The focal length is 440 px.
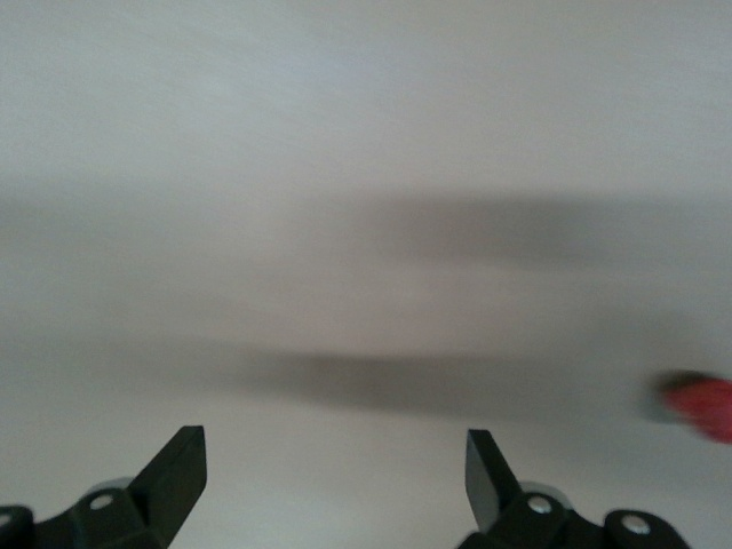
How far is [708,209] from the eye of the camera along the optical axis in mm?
197

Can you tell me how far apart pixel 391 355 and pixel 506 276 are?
70 mm

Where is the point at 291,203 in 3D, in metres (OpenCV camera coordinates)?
(-0.037, -0.035, 0.210)

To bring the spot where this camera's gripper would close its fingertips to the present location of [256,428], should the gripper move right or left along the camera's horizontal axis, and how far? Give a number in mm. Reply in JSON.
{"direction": "left", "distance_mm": 52}

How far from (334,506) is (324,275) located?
5.57 inches

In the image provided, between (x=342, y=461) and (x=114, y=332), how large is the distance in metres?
0.14

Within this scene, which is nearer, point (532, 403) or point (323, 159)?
point (323, 159)

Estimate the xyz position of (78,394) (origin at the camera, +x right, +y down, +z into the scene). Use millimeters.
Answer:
(-166, 67, 250)

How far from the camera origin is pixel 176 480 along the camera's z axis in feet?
0.42

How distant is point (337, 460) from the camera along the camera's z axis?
0.25 meters

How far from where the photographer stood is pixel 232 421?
0.811 feet

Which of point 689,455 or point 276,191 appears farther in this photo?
point 689,455

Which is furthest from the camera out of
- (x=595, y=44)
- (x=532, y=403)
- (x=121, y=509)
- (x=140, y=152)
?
(x=532, y=403)

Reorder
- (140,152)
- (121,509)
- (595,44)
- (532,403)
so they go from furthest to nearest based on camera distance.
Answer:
(532,403)
(140,152)
(595,44)
(121,509)

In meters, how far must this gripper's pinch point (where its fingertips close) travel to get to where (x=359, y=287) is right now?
0.08

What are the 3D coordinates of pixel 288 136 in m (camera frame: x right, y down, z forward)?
(-0.037, -0.064, 0.202)

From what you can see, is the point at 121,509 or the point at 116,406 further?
the point at 116,406

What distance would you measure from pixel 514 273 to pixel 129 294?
0.20m

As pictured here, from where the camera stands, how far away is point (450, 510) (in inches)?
9.99

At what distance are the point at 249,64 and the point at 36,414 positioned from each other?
23.4cm

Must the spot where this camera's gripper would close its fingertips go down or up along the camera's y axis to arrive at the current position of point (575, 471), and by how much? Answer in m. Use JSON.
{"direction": "down", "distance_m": 0.047}

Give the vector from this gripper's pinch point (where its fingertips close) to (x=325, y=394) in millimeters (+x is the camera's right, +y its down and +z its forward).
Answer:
(-13, 4, 74)

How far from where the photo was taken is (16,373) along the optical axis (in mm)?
250

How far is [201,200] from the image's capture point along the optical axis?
0.21 metres

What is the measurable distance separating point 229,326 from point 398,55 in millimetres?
154

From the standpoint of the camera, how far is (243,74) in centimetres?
19.6

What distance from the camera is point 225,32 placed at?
19.1 centimetres
